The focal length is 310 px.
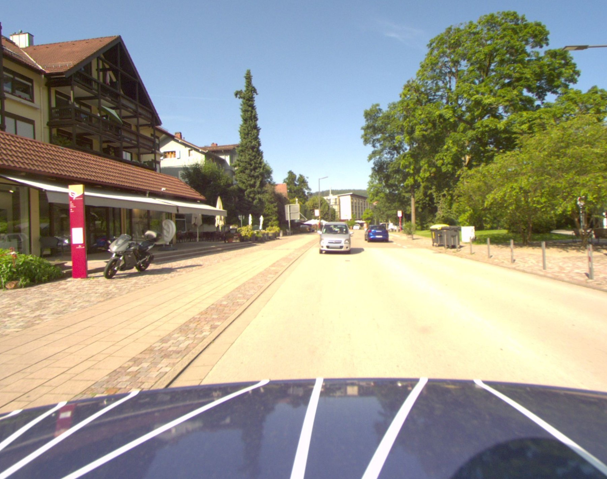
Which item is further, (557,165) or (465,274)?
(557,165)

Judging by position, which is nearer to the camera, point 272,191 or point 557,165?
point 557,165

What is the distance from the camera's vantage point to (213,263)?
13.4 m

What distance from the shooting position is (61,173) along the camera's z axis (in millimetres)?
11684

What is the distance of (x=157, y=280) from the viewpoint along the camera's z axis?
9366 millimetres

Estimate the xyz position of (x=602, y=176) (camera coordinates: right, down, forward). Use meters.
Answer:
(12.24, -2.59, 11.80)

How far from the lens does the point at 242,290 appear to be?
793 centimetres

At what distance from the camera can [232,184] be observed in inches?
1477

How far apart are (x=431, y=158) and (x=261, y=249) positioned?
21.2 meters

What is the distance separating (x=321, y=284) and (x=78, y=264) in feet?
28.8

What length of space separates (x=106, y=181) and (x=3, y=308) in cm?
859

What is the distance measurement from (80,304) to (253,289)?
3.58 metres

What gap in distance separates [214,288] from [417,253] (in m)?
12.9

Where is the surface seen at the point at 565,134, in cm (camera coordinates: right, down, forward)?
(1165, -467, 1283)

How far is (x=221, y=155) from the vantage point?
44.2 m

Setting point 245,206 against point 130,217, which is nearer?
point 130,217

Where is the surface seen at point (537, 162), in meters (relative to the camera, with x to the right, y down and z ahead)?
(9.74, -3.20, 12.13)

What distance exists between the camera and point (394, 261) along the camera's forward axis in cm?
1393

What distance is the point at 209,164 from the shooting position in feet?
118

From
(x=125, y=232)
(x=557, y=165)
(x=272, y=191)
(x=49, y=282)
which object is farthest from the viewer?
(x=272, y=191)

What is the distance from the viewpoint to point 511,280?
8871mm

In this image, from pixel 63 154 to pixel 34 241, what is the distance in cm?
358

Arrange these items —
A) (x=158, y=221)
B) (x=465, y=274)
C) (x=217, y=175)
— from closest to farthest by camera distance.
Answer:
(x=465, y=274) < (x=158, y=221) < (x=217, y=175)
